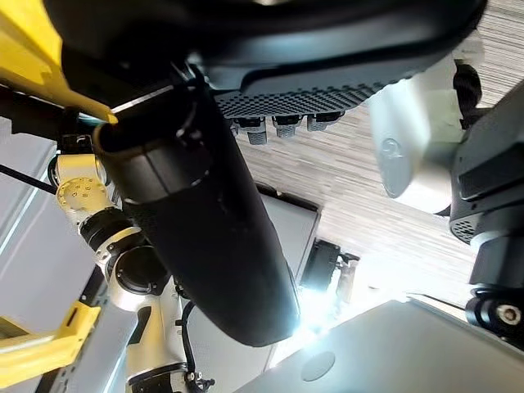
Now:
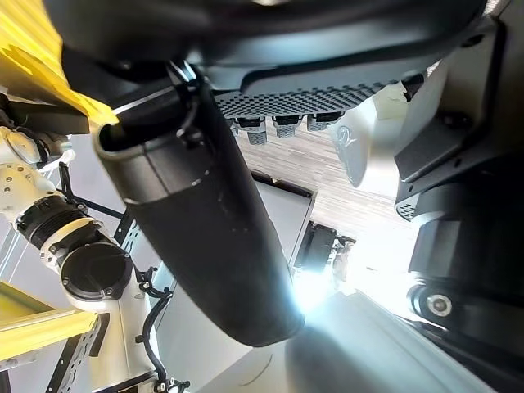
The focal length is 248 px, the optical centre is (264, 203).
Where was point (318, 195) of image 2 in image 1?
[324, 209]
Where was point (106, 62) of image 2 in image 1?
on the gripper
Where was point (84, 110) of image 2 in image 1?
hidden
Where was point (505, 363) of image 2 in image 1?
out of view
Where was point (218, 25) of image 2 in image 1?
on the gripper
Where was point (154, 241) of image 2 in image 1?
on the gripper
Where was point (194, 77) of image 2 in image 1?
on the gripper
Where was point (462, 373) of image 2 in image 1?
out of view
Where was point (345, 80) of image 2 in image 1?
on the gripper
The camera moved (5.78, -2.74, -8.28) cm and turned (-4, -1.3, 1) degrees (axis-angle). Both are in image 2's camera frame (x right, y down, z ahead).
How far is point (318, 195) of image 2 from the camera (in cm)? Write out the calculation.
In image 1: (324, 209)
Lens distortion: small
Corrected for the turn = (324, 209) rotated by (4, 1.3, -1) degrees = (330, 191)
Shift in x = 330 - 318 = 12 px
Pixels from centre = 330 - 264 = 66 px
Depth = (focal length * move right - pixels from centre * move ahead) / shift = (248 * 5.78 - 66 * (-8.28)) / 12 = (1433.44 - (-546.48)) / 12 = 1979.92 / 12 = 165.0 cm
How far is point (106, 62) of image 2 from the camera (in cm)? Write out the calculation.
In image 1: it moves with the camera, so can't triangulate
Estimated depth ≈ 4.6 cm
